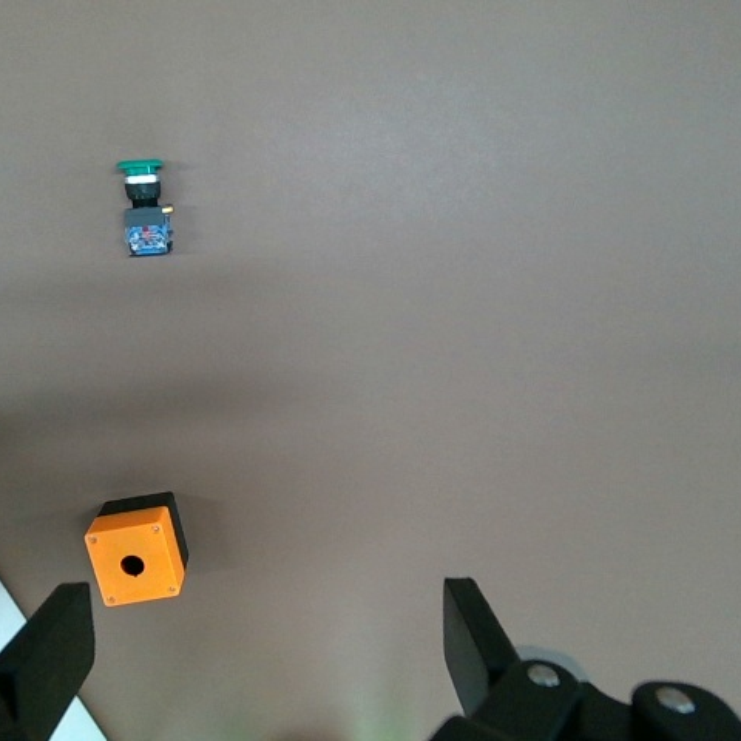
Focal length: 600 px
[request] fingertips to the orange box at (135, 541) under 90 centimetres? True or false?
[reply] true
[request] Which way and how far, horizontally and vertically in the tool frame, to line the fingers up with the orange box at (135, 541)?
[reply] left by 14.2 centimetres; down by 13.6 centimetres
